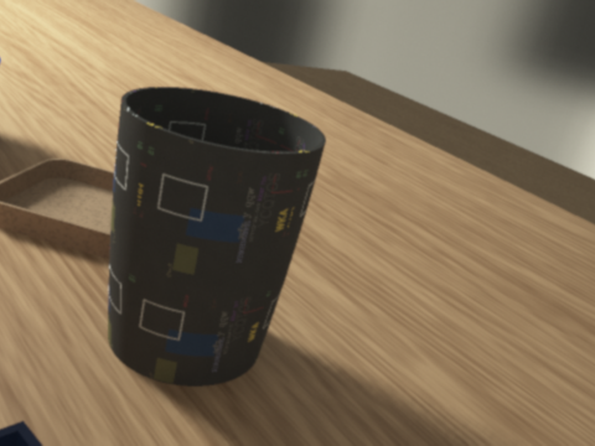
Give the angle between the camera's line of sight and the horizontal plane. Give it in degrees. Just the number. 22
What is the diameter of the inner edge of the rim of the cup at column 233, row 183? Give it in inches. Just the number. 3.1
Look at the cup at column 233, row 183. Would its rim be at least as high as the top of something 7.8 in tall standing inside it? No.
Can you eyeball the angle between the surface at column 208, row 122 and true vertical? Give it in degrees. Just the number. 1
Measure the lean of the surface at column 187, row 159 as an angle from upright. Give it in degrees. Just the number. 1
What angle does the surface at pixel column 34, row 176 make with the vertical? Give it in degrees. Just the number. 1
